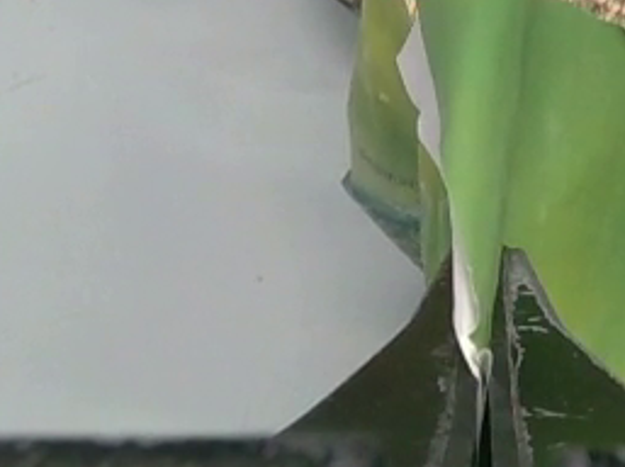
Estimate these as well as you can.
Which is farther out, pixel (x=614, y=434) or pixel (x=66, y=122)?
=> Pixel (x=66, y=122) is the farther one.
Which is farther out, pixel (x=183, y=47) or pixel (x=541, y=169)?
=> Pixel (x=183, y=47) is the farther one.
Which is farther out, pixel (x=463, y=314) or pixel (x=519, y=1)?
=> Pixel (x=519, y=1) is the farther one.
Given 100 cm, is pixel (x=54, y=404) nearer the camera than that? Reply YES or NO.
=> YES
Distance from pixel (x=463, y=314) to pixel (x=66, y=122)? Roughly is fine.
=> 48 cm
